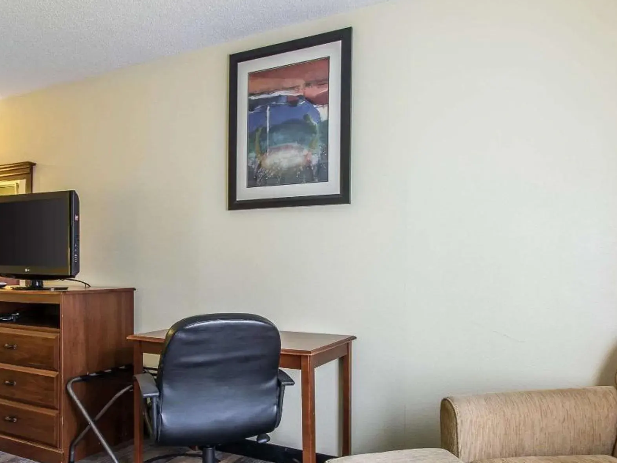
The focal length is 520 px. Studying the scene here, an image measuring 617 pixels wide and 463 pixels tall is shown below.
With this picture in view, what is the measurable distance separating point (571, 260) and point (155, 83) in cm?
258

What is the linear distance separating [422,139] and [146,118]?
1804 millimetres

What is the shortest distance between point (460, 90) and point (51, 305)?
2687mm

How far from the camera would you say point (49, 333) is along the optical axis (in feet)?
8.94

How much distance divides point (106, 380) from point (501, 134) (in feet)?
8.21

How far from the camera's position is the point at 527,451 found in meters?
1.84

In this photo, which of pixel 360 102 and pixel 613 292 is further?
pixel 360 102

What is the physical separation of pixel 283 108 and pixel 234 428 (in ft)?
5.56

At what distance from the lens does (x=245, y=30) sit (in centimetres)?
294

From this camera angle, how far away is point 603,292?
2.20 meters

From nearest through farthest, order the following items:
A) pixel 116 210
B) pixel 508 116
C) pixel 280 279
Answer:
pixel 508 116 → pixel 280 279 → pixel 116 210

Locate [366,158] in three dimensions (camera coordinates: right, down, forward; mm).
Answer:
(283, -359, 2661)

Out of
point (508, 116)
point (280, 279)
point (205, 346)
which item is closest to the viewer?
point (205, 346)

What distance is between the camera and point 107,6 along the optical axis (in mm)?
2610

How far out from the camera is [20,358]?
2.83 meters

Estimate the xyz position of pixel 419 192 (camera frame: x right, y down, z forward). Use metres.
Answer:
(0.53, -0.18, 2.54)

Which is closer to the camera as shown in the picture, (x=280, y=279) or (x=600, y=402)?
(x=600, y=402)

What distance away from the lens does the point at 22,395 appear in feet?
9.25

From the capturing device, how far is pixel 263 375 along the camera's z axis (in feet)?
6.65

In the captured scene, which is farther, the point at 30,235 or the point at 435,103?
the point at 30,235

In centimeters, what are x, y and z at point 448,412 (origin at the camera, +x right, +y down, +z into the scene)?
(50, 66, 186)

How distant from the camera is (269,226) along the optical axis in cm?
290

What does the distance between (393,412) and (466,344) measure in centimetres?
50
